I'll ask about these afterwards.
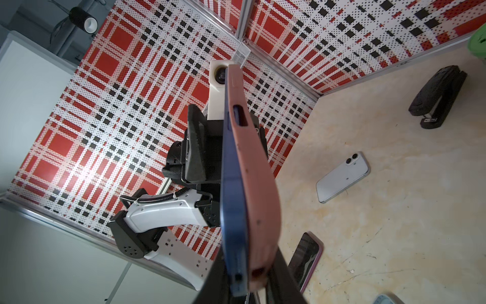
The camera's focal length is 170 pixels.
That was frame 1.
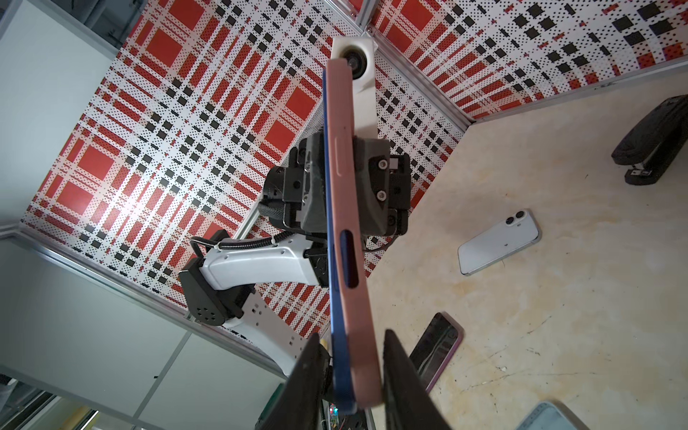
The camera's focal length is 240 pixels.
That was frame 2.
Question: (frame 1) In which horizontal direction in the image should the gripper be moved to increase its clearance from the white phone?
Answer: Left.

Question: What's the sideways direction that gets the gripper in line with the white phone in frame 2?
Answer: Right.

